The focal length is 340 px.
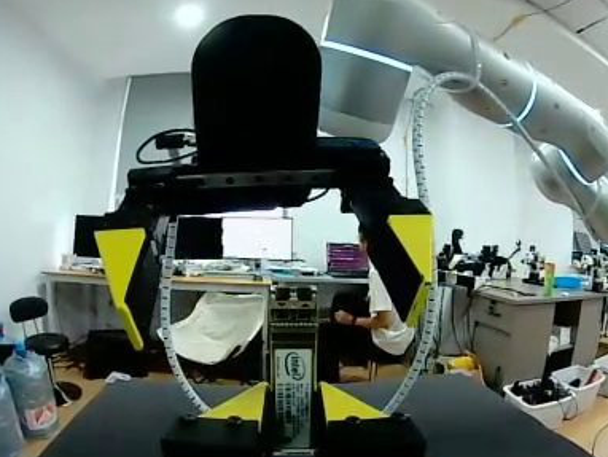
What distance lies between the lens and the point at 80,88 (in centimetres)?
235.6

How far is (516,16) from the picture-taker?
1.51 m

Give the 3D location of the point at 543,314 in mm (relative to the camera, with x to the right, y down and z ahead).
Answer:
(1432, 471, 1571)

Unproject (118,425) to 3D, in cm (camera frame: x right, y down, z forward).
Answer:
(-25.1, 26.2, 34.4)

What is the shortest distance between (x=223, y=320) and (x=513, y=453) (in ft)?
5.99

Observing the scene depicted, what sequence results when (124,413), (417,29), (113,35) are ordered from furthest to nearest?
1. (113,35)
2. (124,413)
3. (417,29)

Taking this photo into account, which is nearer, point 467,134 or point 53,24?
point 53,24

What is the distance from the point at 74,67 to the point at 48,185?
1074mm

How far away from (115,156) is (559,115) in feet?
11.16

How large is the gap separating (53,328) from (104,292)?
631 millimetres

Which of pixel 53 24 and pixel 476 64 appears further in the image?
pixel 53 24

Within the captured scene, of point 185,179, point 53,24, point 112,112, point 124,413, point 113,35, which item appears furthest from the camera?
point 112,112

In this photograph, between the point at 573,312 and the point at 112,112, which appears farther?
the point at 112,112

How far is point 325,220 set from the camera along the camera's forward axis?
2.99 metres

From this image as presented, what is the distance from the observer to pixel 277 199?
0.594 feet

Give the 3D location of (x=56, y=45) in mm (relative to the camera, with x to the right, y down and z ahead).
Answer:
(-1926, -1526, 1822)

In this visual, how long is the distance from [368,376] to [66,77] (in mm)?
3415

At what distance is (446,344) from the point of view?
2161 millimetres

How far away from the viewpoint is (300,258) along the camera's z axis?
2.94 m

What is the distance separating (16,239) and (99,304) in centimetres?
115.1

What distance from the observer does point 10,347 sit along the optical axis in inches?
45.92

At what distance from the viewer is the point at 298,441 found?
0.10 meters

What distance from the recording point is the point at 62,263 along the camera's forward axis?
2.32m
